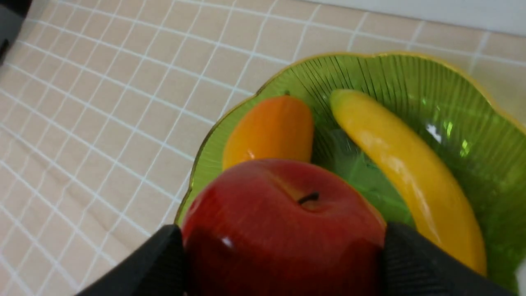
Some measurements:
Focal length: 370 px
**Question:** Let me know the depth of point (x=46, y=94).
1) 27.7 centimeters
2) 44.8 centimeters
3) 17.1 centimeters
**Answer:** 2

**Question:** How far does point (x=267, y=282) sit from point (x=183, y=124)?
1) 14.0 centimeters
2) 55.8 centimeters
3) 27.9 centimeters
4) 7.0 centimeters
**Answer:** 3

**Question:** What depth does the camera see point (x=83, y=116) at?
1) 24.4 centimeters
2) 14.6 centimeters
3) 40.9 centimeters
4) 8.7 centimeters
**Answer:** 3

